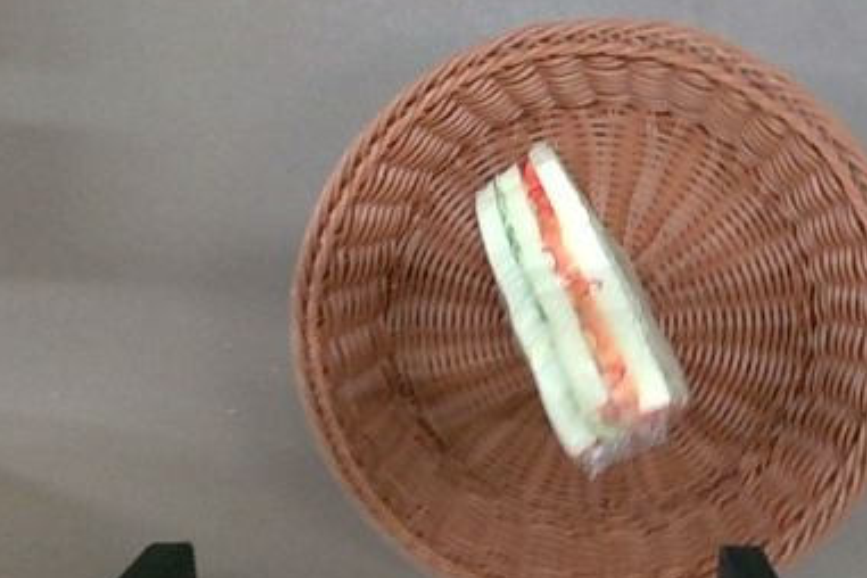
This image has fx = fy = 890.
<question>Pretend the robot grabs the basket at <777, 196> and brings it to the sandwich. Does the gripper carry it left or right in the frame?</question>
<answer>Left.</answer>
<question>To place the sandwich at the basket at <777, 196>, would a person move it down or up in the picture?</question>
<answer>Up.</answer>
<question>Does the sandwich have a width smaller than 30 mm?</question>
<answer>No.</answer>
